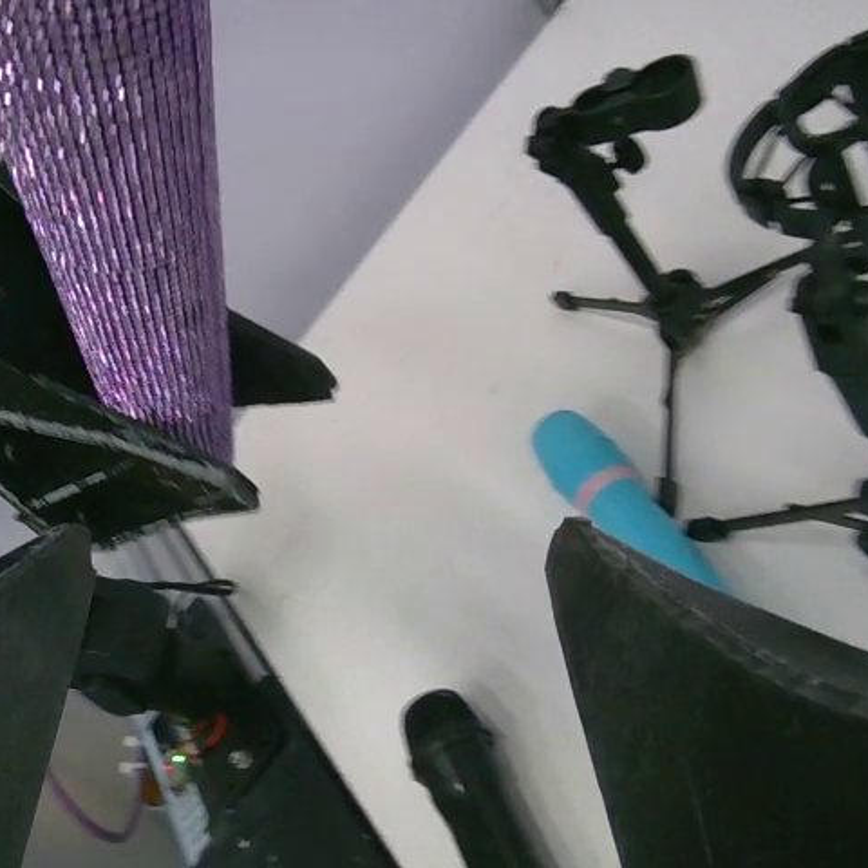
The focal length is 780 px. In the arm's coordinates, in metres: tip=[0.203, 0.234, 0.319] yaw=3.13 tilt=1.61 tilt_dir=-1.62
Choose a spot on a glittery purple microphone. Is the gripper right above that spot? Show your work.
Glittery purple microphone: at (89, 67)
Spot straight below the gripper: (816, 865)
Error right in the picture: about 0.023 m (as if seen from straight overhead; perspective puts the point's pixel left of the landing spot)
Error up in the picture: about 0.032 m
Picture right, in the arm's axes = (cos(yaw), sin(yaw)) = (cos(3.13), sin(3.13)) = (-1.000, 0.012)
Picture up, in the arm's axes = (-sin(yaw), cos(yaw)) = (-0.012, -1.000)
Move = error right * picture right + error up * picture up = 0.023 * (-1.000, 0.012) + 0.032 * (-0.012, -1.000) = (-0.023, -0.032) m
New position = tip + move = (0.203, 0.234) + (-0.023, -0.032) = (0.180, 0.202) m
Distance to move = sqrt((-0.023)^2 + (-0.032)^2) = 0.039 m
Lined up (within 0.02 m)? 0.039 >= 0.02, so no
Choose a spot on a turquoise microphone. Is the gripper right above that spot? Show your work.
Turquoise microphone: at (590, 471)
Spot straight below the gripper: (816, 865)
Error right in the picture: about -0.030 m
Error up in the picture: about 0.204 m
Picture right, in the arm's axes = (cos(yaw), sin(yaw)) = (cos(3.13), sin(3.13)) = (-1.000, 0.012)
Picture up, in the arm's axes = (-sin(yaw), cos(yaw)) = (-0.012, -1.000)
Move = error right * picture right + error up * picture up = -0.030 * (-1.000, 0.012) + 0.204 * (-0.012, -1.000) = (0.028, -0.204) m
New position = tip + move = (0.203, 0.234) + (0.028, -0.204) = (0.231, 0.030) m
Distance to move = sqrt(0.028^2 + (-0.204)^2) = 0.206 m
Lined up (within 0.02 m)? 0.206 >= 0.02, so no
